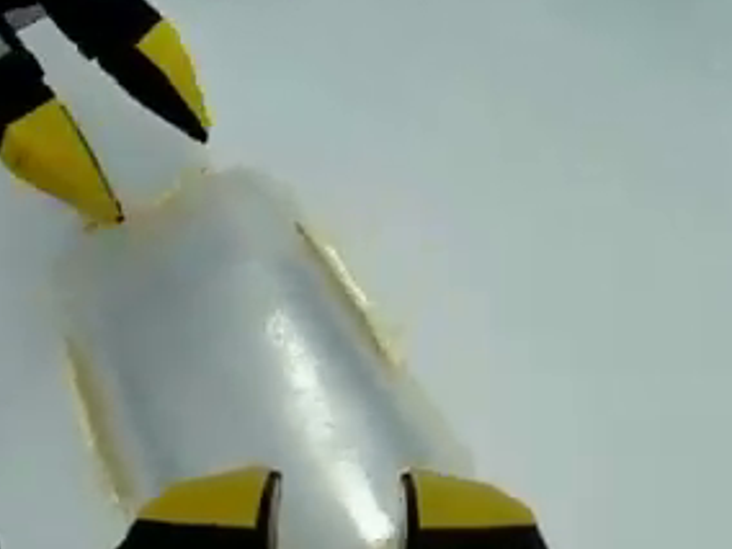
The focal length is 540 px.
> Estimate, in the real 3D scene, the distance from the spot at (632, 454) to the spot at (717, 253).
Around 5.4 in
> Measure the straight-line distance from the spot at (653, 104) to the spot at (679, 413).
Around 9.0 in
> Find the depth of the spot at (524, 204).
Around 12.0 in
